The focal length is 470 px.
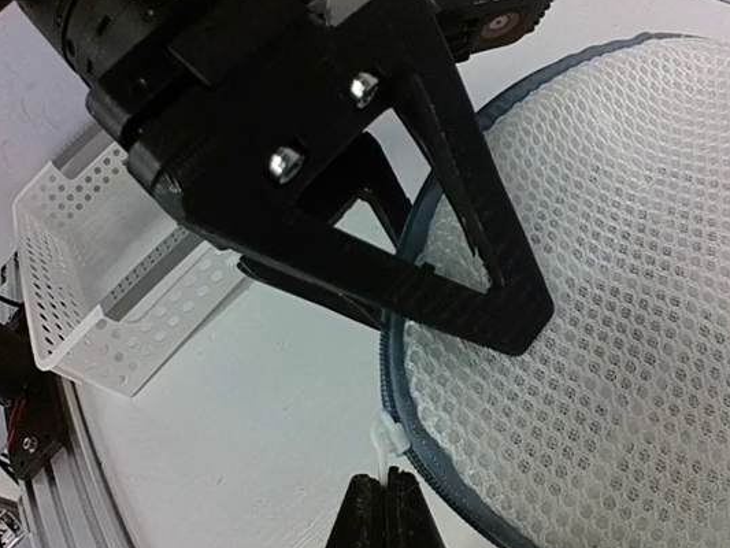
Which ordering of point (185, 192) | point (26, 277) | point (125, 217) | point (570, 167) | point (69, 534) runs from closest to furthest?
point (185, 192)
point (570, 167)
point (69, 534)
point (26, 277)
point (125, 217)

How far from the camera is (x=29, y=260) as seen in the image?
1.114 feet

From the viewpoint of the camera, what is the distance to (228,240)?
8.6 centimetres

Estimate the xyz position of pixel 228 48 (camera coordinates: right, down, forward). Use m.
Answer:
(-0.028, -0.044, 0.083)

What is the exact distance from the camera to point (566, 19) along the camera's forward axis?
0.388 meters

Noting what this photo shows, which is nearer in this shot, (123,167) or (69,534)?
(69,534)

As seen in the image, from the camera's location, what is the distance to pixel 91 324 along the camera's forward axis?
0.249 metres

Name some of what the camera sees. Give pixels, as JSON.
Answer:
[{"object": "mesh", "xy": [666, 296]}, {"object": "white basket", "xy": [104, 296]}]

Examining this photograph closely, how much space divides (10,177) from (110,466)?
13.77 inches

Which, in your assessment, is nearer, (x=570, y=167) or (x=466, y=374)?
(x=466, y=374)

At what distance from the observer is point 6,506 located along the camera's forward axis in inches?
11.16

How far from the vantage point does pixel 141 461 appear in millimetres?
282

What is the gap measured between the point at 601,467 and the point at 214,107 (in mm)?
104

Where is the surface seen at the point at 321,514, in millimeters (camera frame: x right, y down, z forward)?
(-24, 127, 226)

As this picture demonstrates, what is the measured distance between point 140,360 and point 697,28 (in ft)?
1.813

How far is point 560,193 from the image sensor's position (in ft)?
0.381

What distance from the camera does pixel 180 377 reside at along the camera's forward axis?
0.309 meters

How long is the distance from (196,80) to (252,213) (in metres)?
0.029
